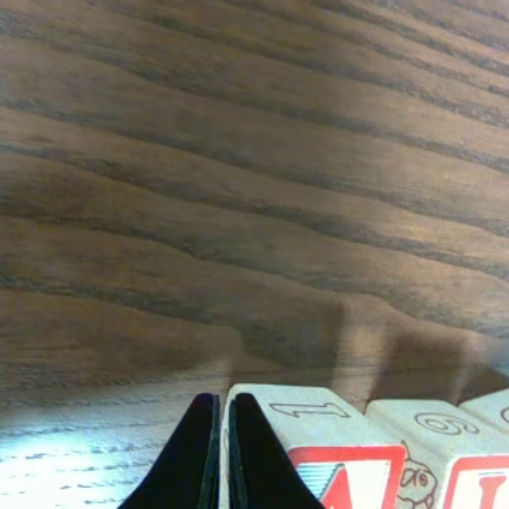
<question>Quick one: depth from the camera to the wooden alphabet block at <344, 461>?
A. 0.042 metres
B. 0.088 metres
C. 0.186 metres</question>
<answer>B</answer>
